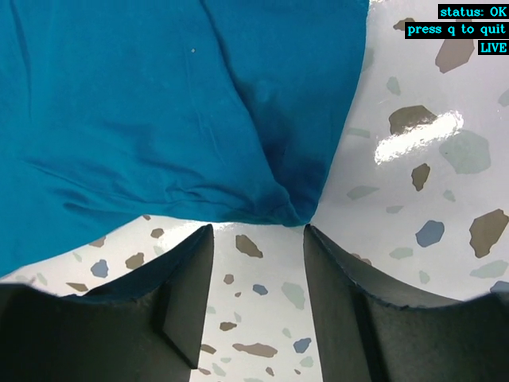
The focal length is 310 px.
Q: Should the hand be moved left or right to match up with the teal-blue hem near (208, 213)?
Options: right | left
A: left
